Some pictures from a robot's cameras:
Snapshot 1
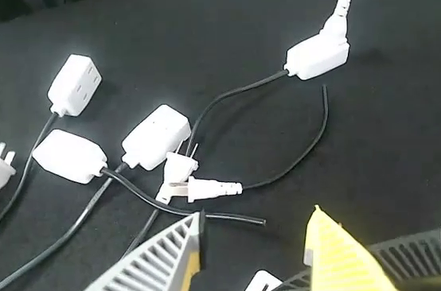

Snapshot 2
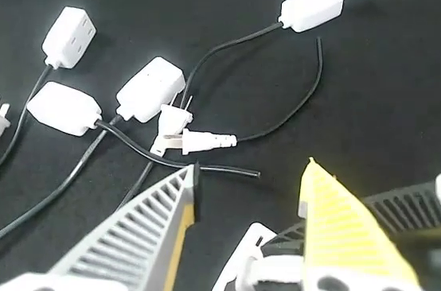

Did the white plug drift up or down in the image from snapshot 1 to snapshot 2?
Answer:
up
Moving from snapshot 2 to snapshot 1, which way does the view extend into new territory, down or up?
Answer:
up
